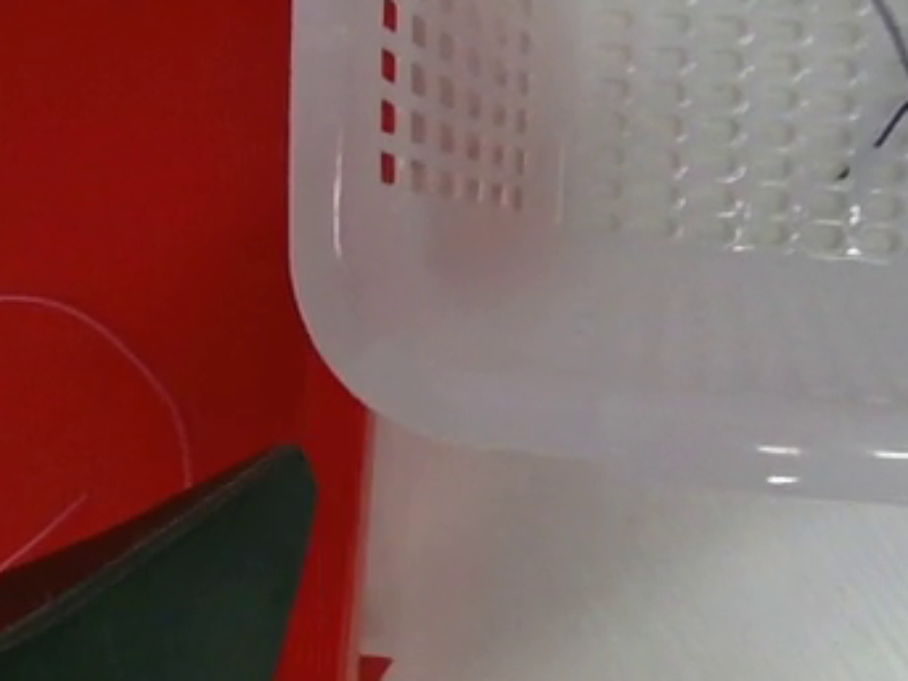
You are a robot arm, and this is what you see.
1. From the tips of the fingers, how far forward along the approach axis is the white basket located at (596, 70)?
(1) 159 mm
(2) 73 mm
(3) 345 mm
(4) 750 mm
1
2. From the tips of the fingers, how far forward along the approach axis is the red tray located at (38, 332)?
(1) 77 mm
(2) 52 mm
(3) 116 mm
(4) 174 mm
3
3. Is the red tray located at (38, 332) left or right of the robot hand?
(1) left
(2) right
1
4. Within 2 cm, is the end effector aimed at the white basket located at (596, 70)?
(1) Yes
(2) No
2
